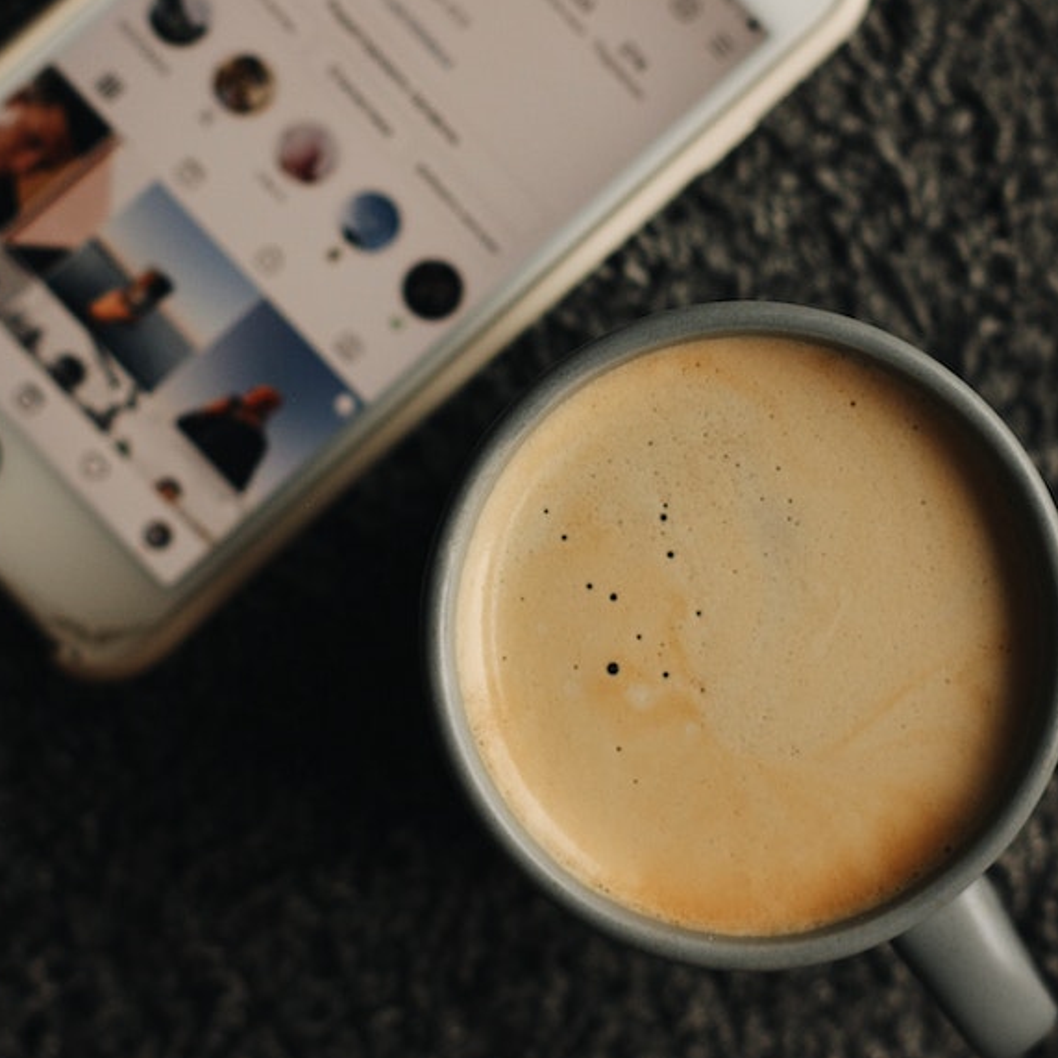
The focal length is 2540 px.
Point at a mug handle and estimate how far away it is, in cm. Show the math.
Location: (981, 973)
Edge pixels: (940, 909), (1029, 1047)
Size in the image = √((1029 - 940)² + (1047 - 909)²) = 164 px
Physical size ≈ 2.2 cm
Distance = focal length · physical size / size in the image = 2540 · 2.2 / 164 = 34.1 cm
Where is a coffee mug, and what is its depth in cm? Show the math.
Location: (766, 648)
Edge pixels: (583, 348), (1010, 1053)
Size in the image = √((1010 - 583)² + (1053 - 348)²) = 824 px
Physical size ≈ 10.8 cm
Distance = focal length · physical size / size in the image = 2540 · 10.8 / 824 = 33.3 cm
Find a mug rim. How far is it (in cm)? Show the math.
Location: (931, 883)
Edge pixels: (703, 306), (803, 960)
Size in the image = √((803 - 703)² + (960 - 306)²) = 662 px
Physical size ≈ 8.4 cm
Distance = focal length · physical size / size in the image = 2540 · 8.4 / 662 = 32.2 cm
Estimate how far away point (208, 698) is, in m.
0.395
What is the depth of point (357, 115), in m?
0.387
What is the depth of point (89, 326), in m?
0.388
